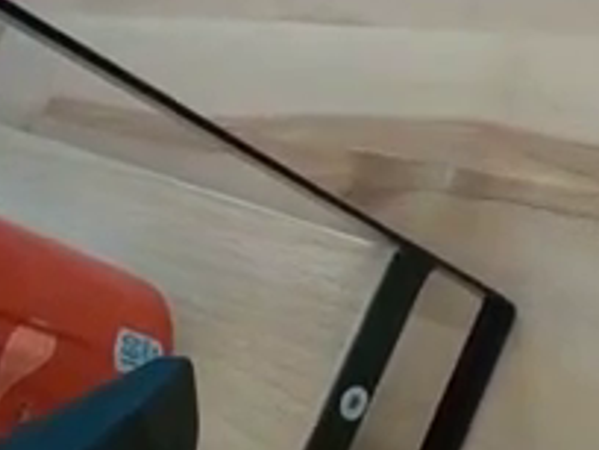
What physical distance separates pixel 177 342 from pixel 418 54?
12.9cm

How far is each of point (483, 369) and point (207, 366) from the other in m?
0.069

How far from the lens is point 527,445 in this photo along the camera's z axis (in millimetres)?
220

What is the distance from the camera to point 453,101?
11.54 inches

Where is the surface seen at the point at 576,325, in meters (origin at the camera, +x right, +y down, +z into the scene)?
(0.068, 0.024, 0.225)

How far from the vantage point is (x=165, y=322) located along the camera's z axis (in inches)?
9.94

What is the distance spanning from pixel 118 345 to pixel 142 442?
0.151 meters

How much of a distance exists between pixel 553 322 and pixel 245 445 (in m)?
0.080

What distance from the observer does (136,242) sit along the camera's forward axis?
0.901 ft

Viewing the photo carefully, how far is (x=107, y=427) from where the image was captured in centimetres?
8.6

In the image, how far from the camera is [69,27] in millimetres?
494

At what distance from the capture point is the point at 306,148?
1.091 ft

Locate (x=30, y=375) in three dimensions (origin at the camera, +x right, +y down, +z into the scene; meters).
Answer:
(-0.058, 0.033, 0.220)

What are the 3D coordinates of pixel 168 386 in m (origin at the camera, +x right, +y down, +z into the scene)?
(-0.013, 0.016, 0.098)

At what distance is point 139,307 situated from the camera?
250mm

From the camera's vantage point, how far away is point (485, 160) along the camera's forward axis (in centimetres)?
27.4

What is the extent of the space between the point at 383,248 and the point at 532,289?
0.160ft
